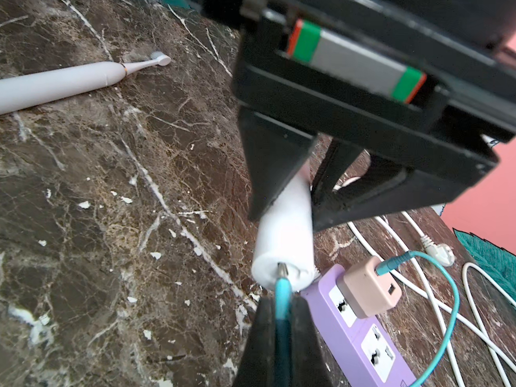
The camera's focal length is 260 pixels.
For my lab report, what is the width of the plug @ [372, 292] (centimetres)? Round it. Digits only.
5
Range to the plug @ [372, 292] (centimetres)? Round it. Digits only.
24
